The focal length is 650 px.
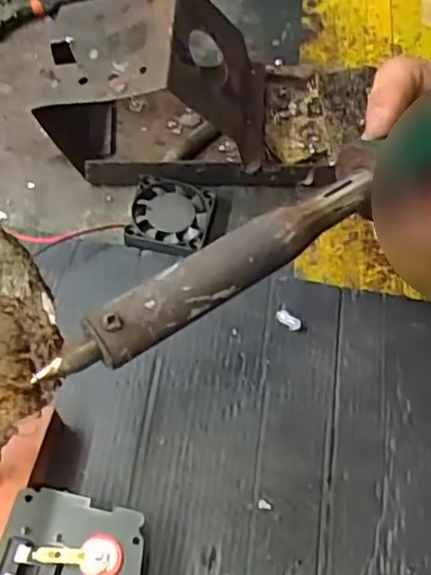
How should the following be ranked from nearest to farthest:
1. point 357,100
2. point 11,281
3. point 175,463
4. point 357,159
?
1. point 11,281
2. point 357,159
3. point 175,463
4. point 357,100

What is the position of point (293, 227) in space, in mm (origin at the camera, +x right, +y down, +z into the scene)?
(28, -21, 229)

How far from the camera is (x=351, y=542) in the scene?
0.261 meters

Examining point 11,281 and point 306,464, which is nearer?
point 11,281

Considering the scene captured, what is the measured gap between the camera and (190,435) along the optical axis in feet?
0.916

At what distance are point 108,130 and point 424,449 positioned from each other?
0.746 ft

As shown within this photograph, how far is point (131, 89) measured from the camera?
0.285 meters

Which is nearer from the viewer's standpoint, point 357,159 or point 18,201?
point 357,159

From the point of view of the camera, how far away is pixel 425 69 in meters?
0.277

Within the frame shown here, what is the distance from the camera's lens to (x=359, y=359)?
0.978 ft

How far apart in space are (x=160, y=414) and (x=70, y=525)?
0.202ft

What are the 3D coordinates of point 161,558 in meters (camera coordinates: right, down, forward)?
(-0.022, 0.108, 0.255)

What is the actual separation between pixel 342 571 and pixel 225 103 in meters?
0.212

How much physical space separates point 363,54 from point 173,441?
272 mm

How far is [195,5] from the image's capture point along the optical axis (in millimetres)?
308

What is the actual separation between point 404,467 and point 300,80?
221 millimetres

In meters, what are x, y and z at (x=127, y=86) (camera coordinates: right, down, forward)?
(-0.038, -0.087, 0.285)

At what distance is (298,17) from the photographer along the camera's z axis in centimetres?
42.0

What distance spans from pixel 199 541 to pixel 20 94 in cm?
26.4

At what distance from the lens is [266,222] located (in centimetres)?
22.9

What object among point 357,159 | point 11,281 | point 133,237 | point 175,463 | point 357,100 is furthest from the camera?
point 357,100

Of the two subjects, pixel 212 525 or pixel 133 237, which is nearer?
pixel 212 525

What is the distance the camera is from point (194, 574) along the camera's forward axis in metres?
0.253
